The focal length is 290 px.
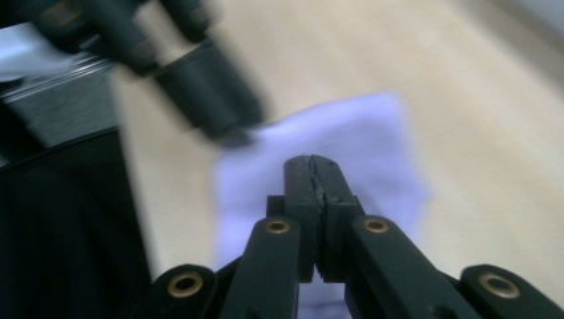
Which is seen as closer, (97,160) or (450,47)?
(450,47)

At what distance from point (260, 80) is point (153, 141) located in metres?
0.073

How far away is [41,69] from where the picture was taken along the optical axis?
3.184ft

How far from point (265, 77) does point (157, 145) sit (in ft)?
0.249

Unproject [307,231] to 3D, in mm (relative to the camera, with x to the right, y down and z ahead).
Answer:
(7, 18, 73)

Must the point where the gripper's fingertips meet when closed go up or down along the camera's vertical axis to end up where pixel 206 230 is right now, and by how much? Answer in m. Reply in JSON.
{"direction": "down", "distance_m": 0.027}

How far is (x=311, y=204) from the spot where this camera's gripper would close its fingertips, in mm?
40

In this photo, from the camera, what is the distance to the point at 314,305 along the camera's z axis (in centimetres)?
10.1

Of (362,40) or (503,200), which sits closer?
(503,200)

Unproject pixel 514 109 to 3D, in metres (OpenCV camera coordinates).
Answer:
(0.132, -0.028, 0.163)

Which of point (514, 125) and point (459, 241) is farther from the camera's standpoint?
point (514, 125)

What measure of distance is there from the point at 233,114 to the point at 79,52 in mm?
50

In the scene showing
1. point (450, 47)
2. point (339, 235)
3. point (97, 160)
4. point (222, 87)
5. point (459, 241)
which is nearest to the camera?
point (339, 235)

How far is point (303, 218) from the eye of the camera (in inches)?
2.88

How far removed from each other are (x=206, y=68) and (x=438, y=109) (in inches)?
5.21

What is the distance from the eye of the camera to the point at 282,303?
1.80 inches

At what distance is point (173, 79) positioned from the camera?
100 millimetres

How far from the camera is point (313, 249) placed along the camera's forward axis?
0.240 ft

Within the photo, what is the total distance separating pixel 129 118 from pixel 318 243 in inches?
5.67

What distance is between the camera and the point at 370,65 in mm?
183

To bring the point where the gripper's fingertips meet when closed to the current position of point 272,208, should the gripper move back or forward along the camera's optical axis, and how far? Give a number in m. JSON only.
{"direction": "back", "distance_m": 0.032}

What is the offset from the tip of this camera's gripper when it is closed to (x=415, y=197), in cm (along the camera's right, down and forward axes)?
(5.7, 1.2, 2.9)

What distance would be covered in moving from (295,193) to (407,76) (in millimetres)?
138

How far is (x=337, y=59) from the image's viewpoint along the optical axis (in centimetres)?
18.7

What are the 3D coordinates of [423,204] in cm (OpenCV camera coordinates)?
(6.9, 2.2, 14.0)

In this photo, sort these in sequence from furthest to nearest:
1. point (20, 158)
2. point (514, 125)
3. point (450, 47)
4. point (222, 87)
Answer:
1. point (20, 158)
2. point (450, 47)
3. point (514, 125)
4. point (222, 87)

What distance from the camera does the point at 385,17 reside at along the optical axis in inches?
8.02
